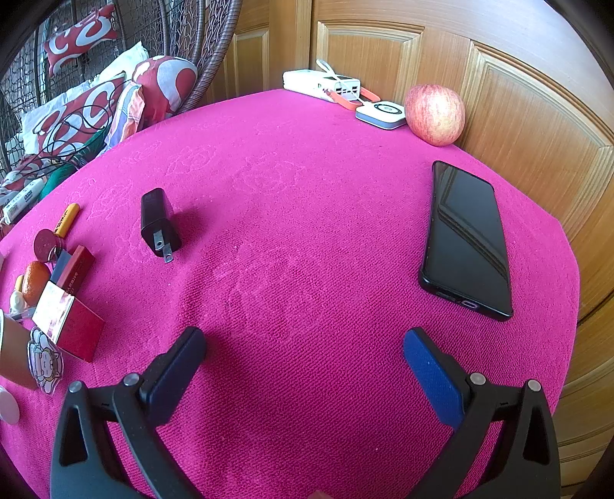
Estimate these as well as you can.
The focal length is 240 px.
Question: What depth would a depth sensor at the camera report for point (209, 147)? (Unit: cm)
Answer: 23.8 cm

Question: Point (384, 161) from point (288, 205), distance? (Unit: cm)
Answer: 11.7 cm

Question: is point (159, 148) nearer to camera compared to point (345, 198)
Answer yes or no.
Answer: no

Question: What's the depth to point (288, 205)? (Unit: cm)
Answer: 17.4 cm

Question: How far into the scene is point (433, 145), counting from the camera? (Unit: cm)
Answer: 24.6 cm

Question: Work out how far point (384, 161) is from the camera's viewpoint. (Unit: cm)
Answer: 21.5 cm

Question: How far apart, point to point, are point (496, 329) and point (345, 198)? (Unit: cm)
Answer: 14.6 cm

